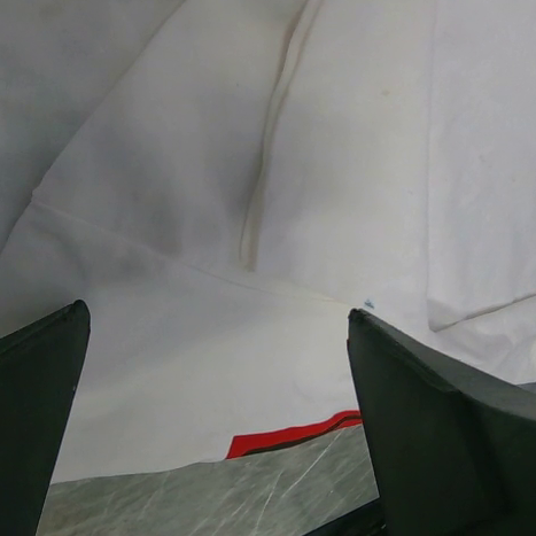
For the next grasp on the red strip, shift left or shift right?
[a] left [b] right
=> b
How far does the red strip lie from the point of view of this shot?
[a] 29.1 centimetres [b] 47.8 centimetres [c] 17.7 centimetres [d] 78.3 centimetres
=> a
